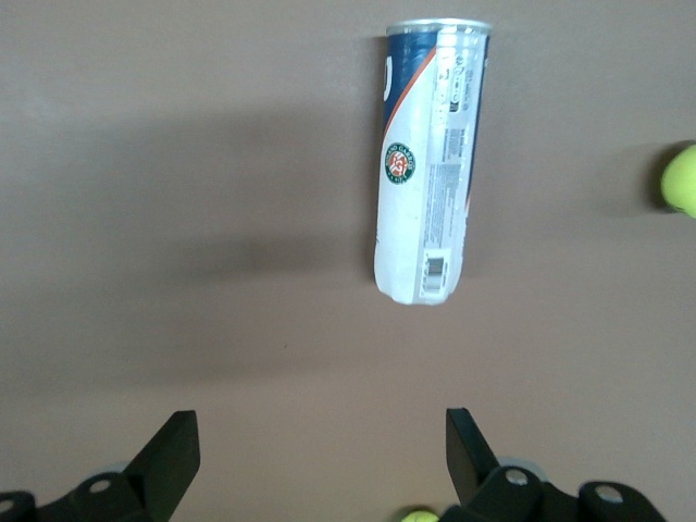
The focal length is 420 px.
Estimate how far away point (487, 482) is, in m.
0.105
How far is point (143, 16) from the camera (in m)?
0.320
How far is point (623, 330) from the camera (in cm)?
43.6
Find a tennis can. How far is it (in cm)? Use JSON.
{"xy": [426, 162], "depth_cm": 29.9}
